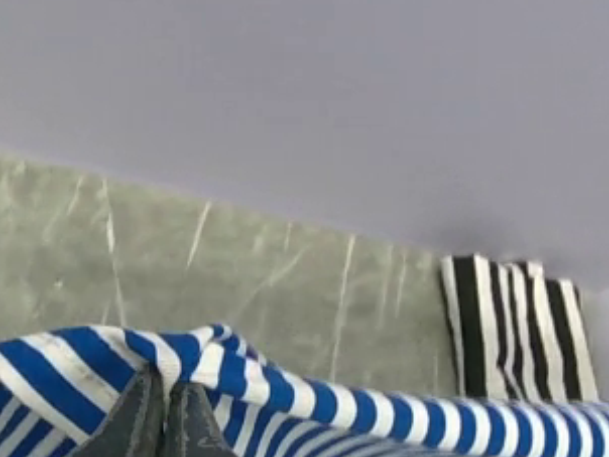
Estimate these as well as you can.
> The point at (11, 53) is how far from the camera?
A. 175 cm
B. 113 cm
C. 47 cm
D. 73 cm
C
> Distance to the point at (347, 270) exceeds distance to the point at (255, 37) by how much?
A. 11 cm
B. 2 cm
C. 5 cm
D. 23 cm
D
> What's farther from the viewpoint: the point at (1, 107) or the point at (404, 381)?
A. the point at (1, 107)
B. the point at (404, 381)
B
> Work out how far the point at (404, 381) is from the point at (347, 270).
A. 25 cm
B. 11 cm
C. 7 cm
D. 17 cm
B
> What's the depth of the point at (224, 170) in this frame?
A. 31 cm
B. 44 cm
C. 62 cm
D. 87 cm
C
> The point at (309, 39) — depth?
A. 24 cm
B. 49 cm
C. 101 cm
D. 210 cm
B
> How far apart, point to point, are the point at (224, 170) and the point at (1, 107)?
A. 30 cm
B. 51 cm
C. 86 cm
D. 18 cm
D
